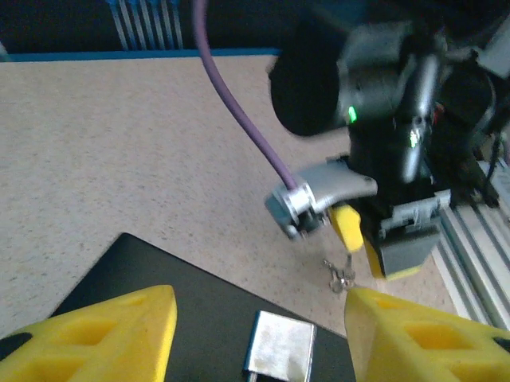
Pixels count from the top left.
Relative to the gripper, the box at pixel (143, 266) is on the left.
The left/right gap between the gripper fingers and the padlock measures 0.4 in to the right.
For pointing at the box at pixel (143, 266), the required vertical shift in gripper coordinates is down.
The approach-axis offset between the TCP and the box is 2.6 in.
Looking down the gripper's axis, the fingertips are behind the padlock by 0.9 in.
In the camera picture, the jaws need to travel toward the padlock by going down.
